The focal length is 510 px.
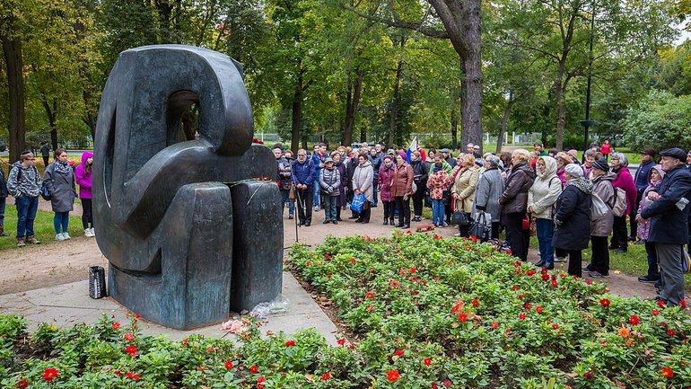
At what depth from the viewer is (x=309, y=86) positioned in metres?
29.4

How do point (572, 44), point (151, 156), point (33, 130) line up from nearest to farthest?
point (151, 156) < point (572, 44) < point (33, 130)

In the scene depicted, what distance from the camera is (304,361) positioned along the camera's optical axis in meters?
4.15

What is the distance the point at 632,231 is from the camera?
11.4 metres

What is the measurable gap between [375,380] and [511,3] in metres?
21.4

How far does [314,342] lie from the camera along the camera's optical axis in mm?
4426

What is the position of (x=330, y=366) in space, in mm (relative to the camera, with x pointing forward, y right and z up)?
(4176, -121, -1405)

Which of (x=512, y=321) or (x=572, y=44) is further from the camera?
(x=572, y=44)

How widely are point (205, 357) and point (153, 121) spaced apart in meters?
2.98

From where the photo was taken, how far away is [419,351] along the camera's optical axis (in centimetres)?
438

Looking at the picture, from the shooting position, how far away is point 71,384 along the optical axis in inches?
140

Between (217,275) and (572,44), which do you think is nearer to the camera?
(217,275)

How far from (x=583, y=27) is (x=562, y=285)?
18.2 m

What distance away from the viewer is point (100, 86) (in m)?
25.5

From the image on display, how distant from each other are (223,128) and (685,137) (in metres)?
28.1

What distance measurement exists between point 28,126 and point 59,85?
1658 centimetres

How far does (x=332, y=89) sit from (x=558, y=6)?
12.6 meters

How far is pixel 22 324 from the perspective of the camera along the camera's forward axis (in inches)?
191

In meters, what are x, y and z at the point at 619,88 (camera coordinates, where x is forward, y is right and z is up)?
(22.06, 11.81, 4.56)

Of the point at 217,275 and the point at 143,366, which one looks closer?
the point at 143,366

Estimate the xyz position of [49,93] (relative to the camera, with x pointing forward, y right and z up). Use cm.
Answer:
(2584, -1492, 507)

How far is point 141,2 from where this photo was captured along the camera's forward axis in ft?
71.2

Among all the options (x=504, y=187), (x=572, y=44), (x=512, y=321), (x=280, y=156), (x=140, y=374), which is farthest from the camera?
(x=572, y=44)
